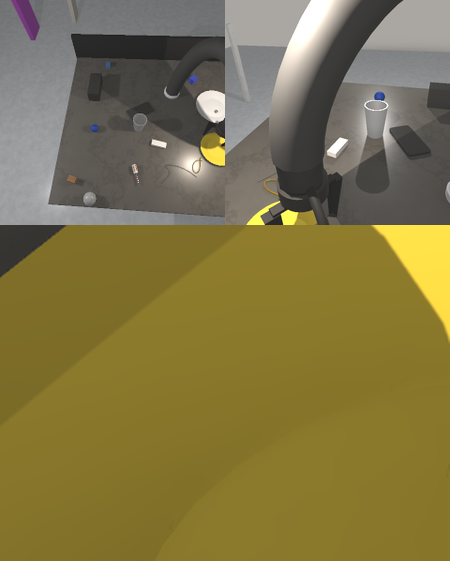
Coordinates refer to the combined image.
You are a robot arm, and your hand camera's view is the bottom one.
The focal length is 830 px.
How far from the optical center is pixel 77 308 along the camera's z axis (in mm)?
82

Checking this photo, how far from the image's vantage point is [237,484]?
105 millimetres

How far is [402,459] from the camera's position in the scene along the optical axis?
102 millimetres

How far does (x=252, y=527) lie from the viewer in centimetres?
10.8
